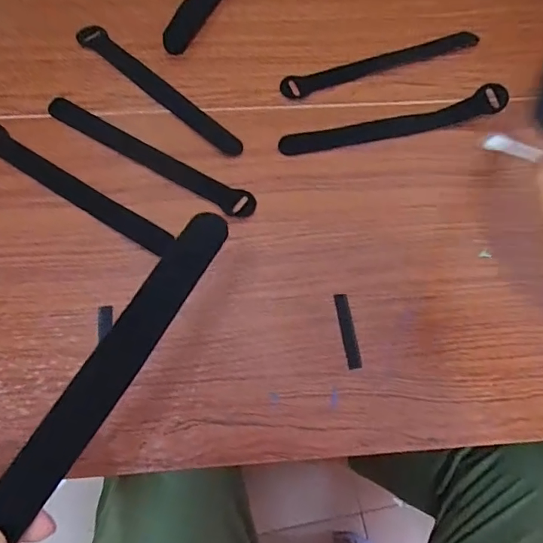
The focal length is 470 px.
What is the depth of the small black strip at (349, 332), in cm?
33.2
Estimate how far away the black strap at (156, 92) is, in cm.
41.9
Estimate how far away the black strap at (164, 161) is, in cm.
39.3
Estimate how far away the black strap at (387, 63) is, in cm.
44.0
